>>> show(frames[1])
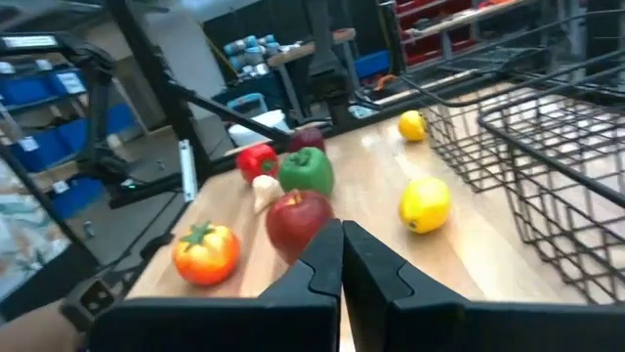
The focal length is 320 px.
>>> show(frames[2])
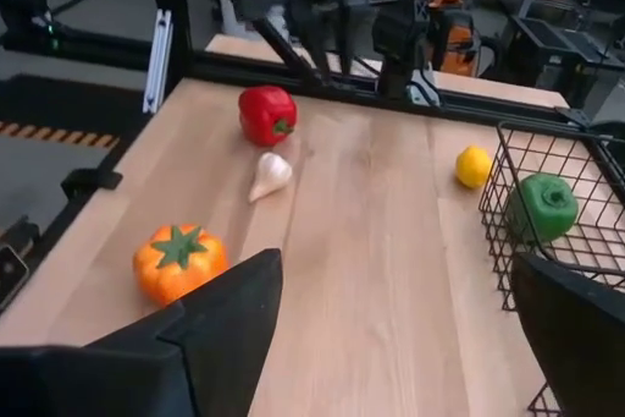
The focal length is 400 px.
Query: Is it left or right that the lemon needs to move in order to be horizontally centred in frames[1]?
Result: Left
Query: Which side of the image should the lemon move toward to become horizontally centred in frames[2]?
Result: Left
